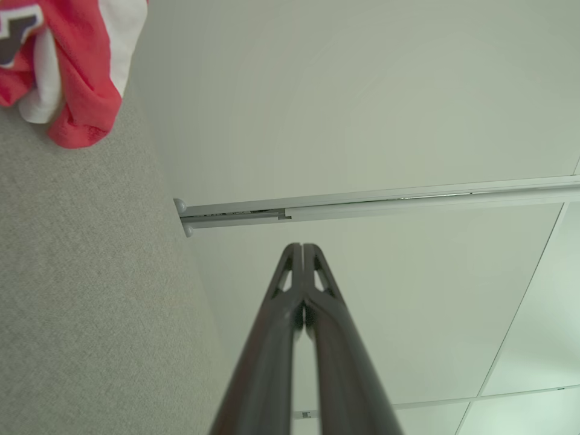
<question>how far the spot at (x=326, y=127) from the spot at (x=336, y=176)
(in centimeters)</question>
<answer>Approximately 10.5 centimeters</answer>
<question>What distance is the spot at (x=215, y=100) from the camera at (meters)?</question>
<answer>Approximately 0.556 meters</answer>
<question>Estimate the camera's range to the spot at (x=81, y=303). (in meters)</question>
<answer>Approximately 0.197 meters</answer>
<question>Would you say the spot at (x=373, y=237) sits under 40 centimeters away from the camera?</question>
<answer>Nope</answer>
